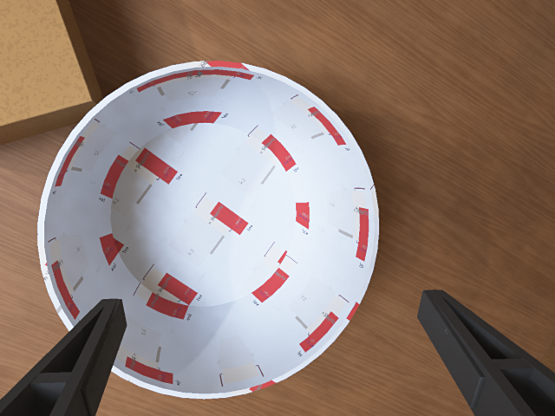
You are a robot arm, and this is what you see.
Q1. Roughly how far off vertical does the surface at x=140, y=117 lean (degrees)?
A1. About 19 degrees

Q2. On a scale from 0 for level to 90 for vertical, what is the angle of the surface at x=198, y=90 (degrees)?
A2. About 77 degrees

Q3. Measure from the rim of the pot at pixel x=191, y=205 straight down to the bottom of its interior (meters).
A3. About 0.10 m

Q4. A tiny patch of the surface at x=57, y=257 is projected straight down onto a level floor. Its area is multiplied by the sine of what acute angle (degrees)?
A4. About 3 degrees

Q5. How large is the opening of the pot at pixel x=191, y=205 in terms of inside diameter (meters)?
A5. About 0.22 m

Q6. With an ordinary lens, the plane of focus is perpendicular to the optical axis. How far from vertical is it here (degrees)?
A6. About 73 degrees

